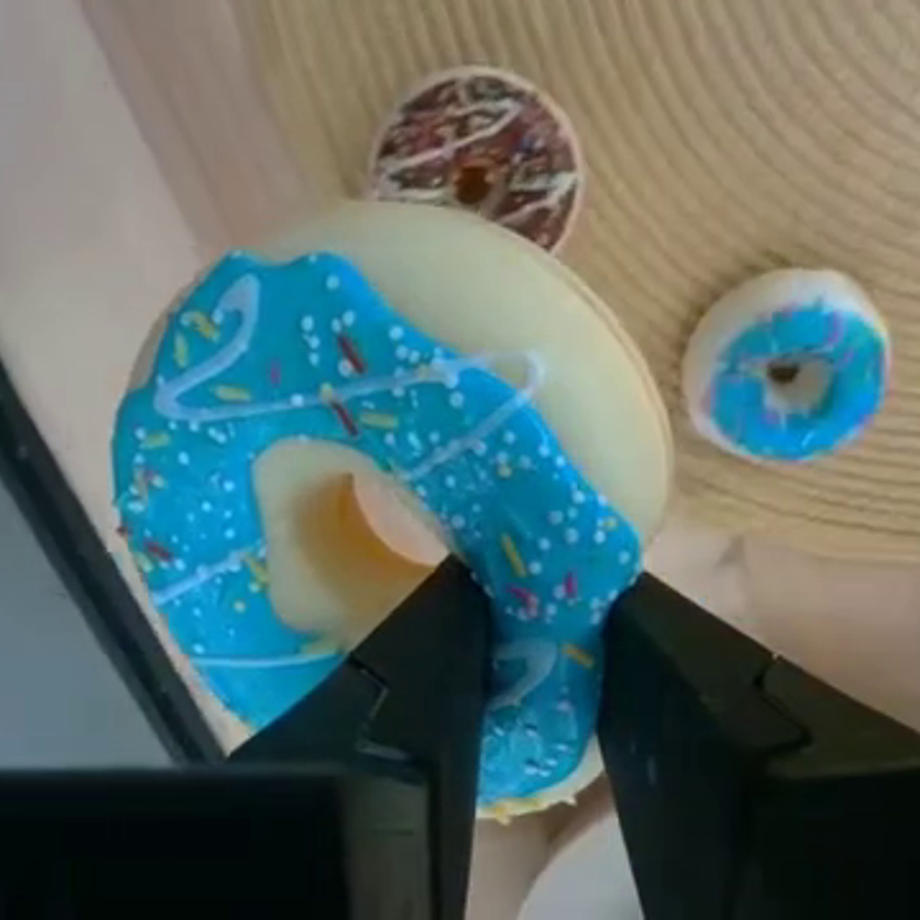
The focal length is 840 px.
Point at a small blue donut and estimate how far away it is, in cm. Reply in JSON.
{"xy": [785, 366], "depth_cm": 20.5}
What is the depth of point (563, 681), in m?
0.094
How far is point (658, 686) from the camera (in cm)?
7.7
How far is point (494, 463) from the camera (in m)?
0.088
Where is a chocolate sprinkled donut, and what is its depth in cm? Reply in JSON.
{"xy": [474, 149], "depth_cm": 18.3}
